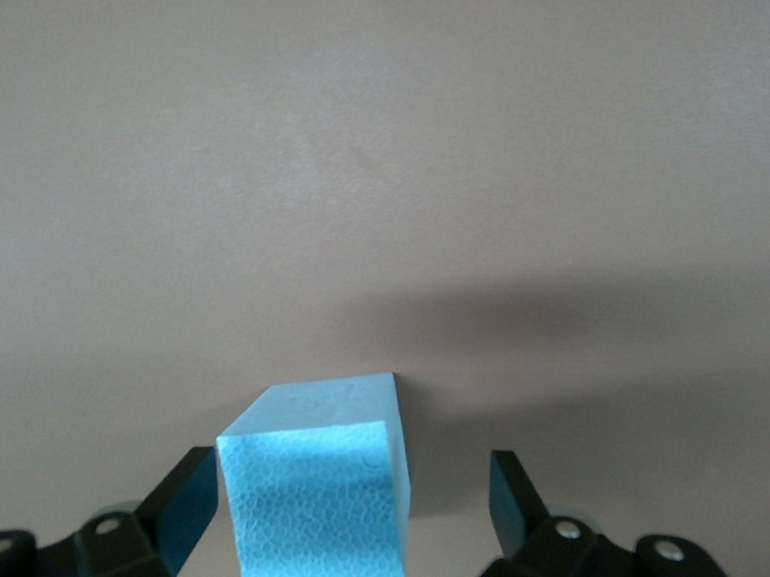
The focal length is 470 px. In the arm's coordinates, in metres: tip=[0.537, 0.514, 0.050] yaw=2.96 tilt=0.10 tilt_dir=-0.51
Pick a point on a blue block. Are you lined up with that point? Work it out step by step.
Blue block: at (314, 457)
Spot straight below the gripper: (357, 459)
Gap right in the picture ~ -0.011 m
Gap up in the picture ~ 0.007 m
Picture right, in the arm's axes = (cos(yaw), sin(yaw)) = (cos(2.96), sin(2.96)) = (-0.984, 0.181)
Picture up, in the arm's axes = (-sin(yaw), cos(yaw)) = (-0.181, -0.984)
Move = gap right * picture right + gap up * picture up = -0.011 * (-0.984, 0.181) + 0.007 * (-0.181, -0.984) = (0.010, -0.009) m
New position = tip + move = (0.537, 0.514) + (0.010, -0.009) = (0.547, 0.505) m
Length of the move = sqrt(0.010**2 + (-0.009)**2) = 0.013 m
Lined up (within 0.02 m)? 0.013 < 0.02, so yes
